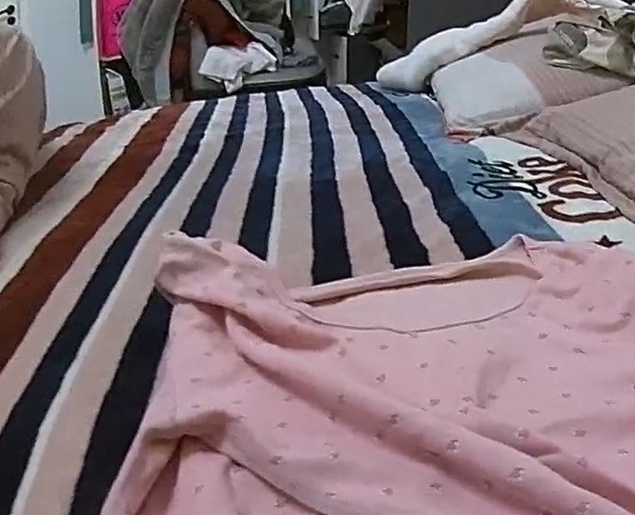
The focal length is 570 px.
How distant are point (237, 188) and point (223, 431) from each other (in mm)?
451

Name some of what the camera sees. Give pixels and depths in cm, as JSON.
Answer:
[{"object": "bed", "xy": [293, 164], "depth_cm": 74.8}]

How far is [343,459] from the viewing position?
24.7 centimetres

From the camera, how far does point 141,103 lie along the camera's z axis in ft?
6.499

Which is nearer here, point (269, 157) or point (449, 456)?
point (449, 456)

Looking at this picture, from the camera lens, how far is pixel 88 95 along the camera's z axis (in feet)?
9.163

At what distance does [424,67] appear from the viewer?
3.616 feet

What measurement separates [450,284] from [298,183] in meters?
0.304

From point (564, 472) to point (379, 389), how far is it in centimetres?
10.8

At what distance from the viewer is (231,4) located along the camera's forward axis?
187.9cm

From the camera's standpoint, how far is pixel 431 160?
714 mm

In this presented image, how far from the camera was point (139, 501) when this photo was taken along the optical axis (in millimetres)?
227

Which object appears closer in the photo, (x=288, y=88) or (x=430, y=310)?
(x=430, y=310)

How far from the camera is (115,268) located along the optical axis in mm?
506

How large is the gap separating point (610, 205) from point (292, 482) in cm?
47.2

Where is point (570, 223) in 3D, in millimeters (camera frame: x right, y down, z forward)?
(239, -38, 510)

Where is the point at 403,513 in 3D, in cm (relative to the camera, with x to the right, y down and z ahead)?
(3.3, 10.4, 21.5)

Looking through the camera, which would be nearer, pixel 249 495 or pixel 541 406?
pixel 249 495
